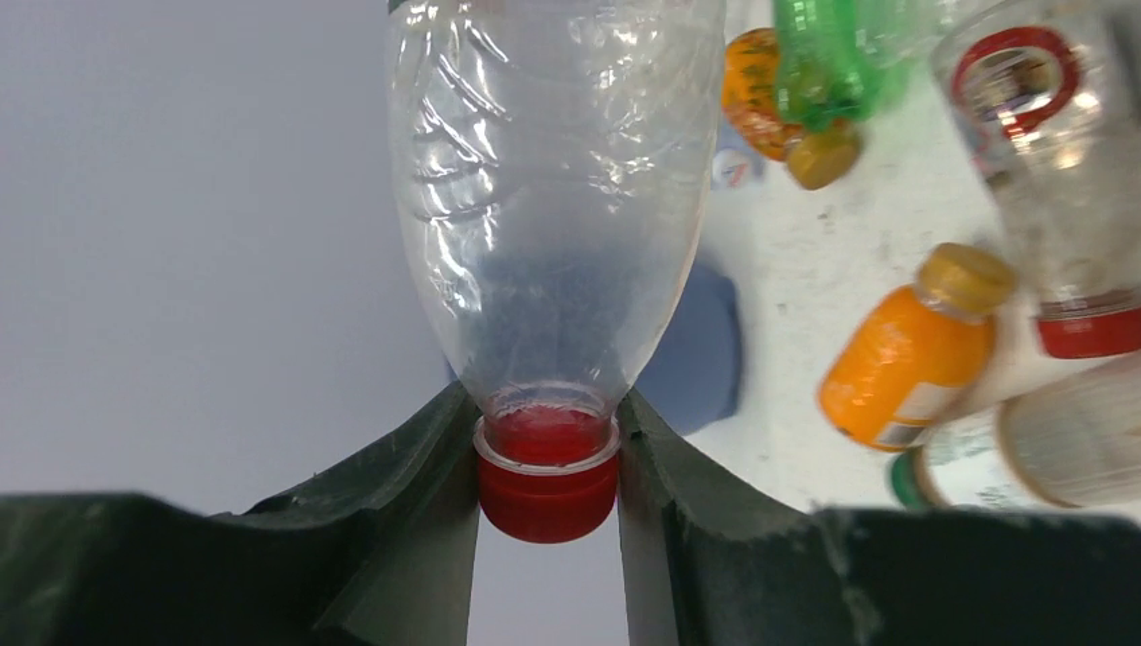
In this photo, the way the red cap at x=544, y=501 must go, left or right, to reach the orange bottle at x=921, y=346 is right.
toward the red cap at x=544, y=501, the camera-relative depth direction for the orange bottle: closer
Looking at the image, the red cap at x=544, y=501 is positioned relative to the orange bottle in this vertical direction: down.
